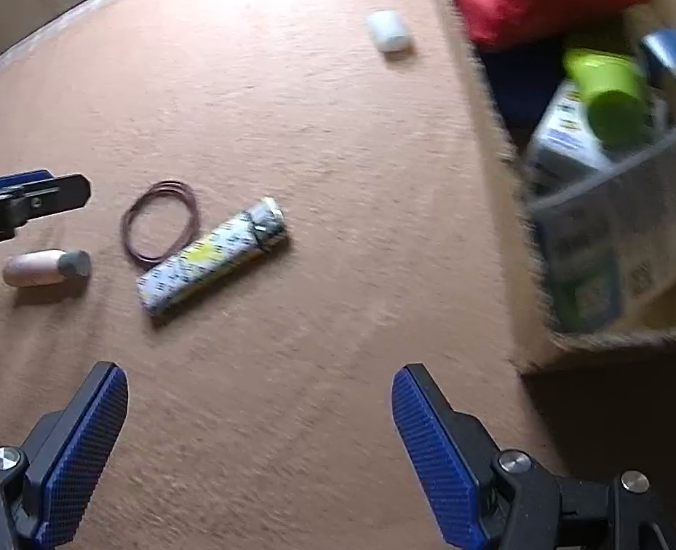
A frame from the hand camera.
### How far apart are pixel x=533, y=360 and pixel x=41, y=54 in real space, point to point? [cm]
distance from pixel x=533, y=360 to pixel x=41, y=54 is roughly 51.1cm

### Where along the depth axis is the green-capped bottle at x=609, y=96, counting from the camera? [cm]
The picture puts the green-capped bottle at x=609, y=96 at a depth of 13.9cm.

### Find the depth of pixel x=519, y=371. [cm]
By my estimate, pixel x=519, y=371 is 17.2cm from the camera.

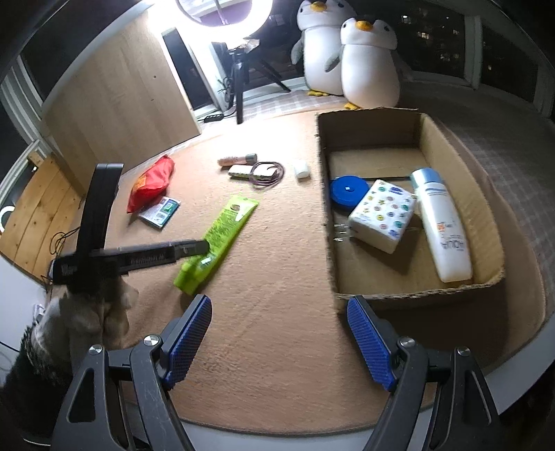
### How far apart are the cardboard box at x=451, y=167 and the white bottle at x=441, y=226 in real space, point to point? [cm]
distance from the cardboard box at x=451, y=167 to the white bottle at x=441, y=226 is roughly 9.2cm

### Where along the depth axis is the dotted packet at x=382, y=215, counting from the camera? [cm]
The picture puts the dotted packet at x=382, y=215 at a depth of 19.0cm.

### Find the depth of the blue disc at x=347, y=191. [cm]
By my estimate, the blue disc at x=347, y=191 is 23.9cm from the camera.

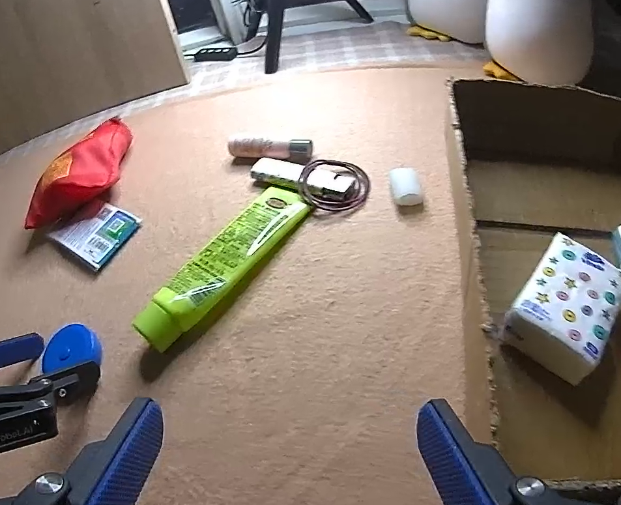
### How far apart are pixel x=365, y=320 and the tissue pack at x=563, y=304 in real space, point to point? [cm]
distance from pixel x=365, y=320 to the tissue pack at x=563, y=304 is roughly 11.3cm

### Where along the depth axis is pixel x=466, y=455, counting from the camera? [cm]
The picture puts pixel x=466, y=455 at a depth of 8.0cm.

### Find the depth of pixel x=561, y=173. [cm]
By my estimate, pixel x=561, y=173 is 26.5cm from the camera.

